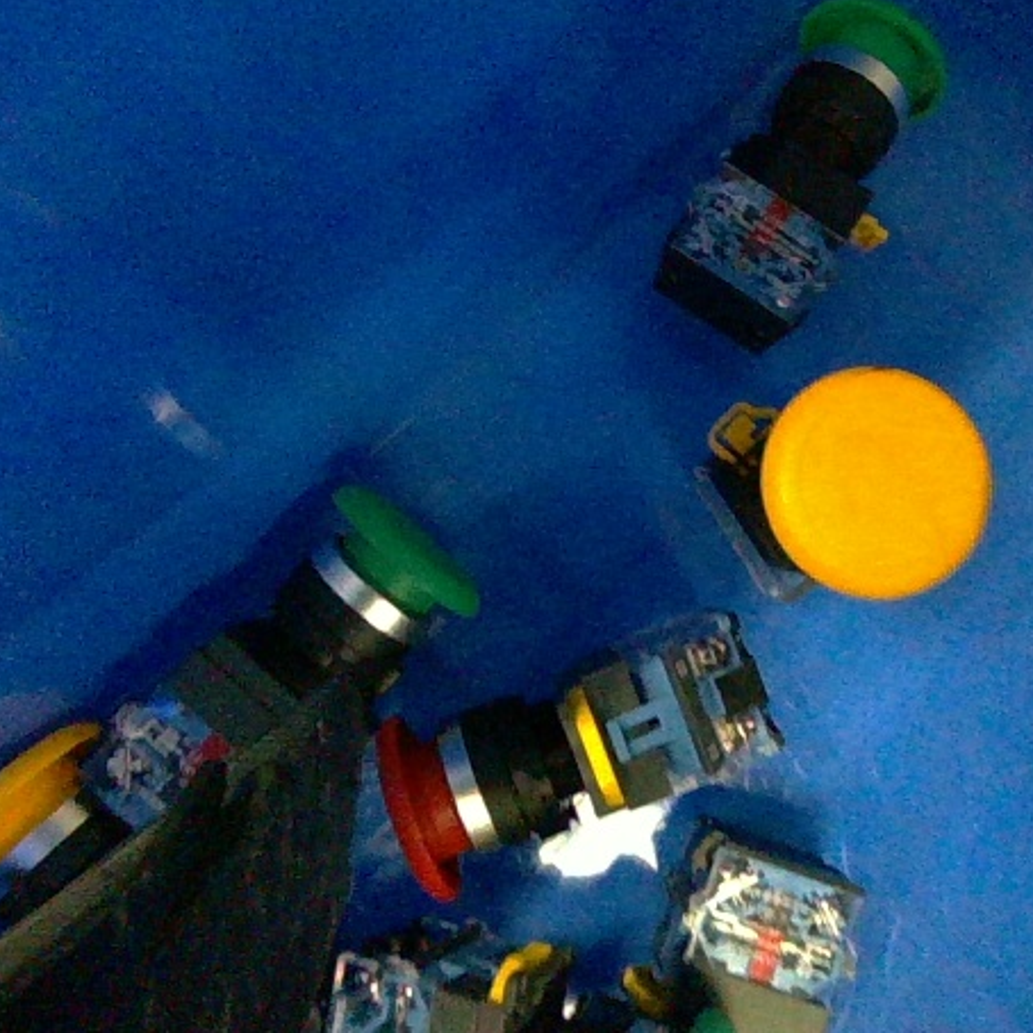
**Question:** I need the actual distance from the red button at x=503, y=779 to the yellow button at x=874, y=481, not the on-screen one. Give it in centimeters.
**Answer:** Somewhere around 9.0 centimeters.

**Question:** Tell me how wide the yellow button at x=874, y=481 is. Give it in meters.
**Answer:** 0.037 meters

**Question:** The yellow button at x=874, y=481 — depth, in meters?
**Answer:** 0.144 meters, roughly.

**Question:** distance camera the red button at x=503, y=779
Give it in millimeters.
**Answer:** Close to 174 millimeters.

